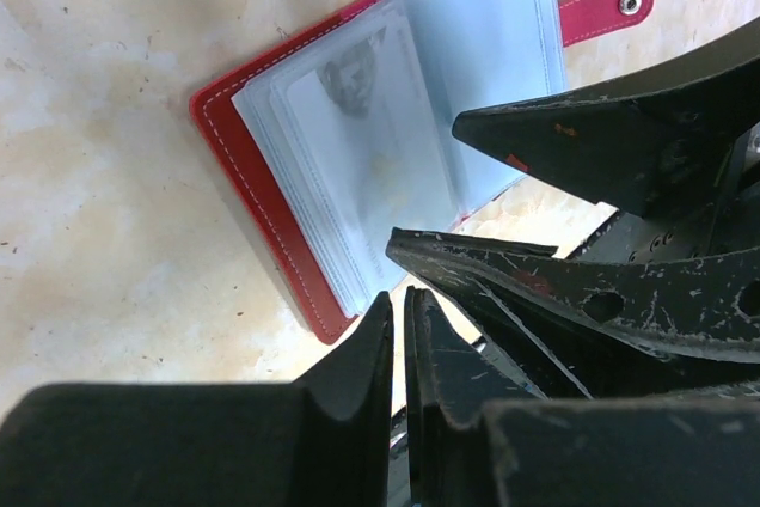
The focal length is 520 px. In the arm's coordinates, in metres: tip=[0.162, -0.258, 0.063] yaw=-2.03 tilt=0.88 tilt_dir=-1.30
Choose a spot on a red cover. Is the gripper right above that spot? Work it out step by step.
Red cover: at (593, 18)
Spot straight below the gripper: (317, 257)
Gap right in the image ≈ 0.142 m
Gap up in the image ≈ 0.085 m
Image right, in the arm's axes = (cos(yaw), sin(yaw)) = (cos(-2.03), sin(-2.03)) = (-0.443, -0.896)
Image up, in the arm's axes = (-sin(yaw), cos(yaw)) = (0.896, -0.443)
Move = gap right × image right + gap up × image up = 0.142 × (-0.443, -0.896) + 0.085 × (0.896, -0.443) = (0.013, -0.165) m
Target = tip + move = (0.162, -0.258) + (0.013, -0.165) = (0.175, -0.423) m
Length of the move = √(0.013² + (-0.165)²) = 0.166 m
Lined up (within 0.02 m)? 0.166 ≥ 0.02, so no
